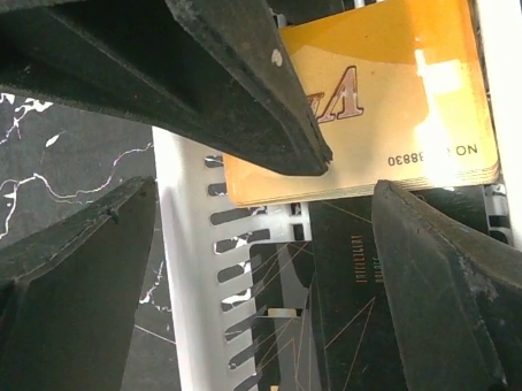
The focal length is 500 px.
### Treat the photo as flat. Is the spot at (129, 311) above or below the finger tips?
below

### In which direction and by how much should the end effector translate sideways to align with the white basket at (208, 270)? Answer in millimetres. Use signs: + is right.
-17

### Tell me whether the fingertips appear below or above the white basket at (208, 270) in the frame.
above

